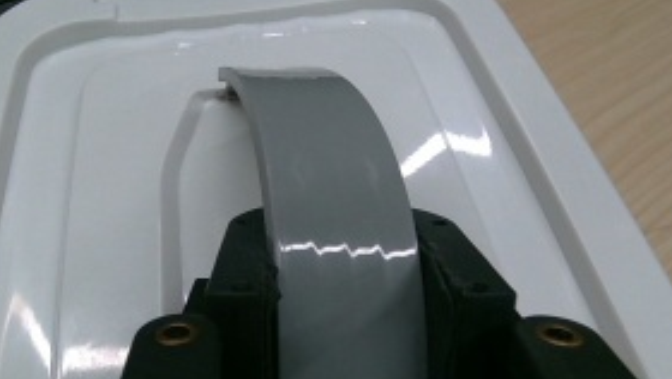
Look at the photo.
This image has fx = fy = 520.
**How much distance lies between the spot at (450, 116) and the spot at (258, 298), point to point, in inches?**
Approximately 7.5 in.

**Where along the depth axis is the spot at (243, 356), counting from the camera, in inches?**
Approximately 3.0 in.

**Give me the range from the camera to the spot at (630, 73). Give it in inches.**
Approximately 14.3 in.

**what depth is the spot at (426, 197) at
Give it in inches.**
Approximately 8.8 in.

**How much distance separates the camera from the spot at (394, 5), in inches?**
Approximately 11.3 in.

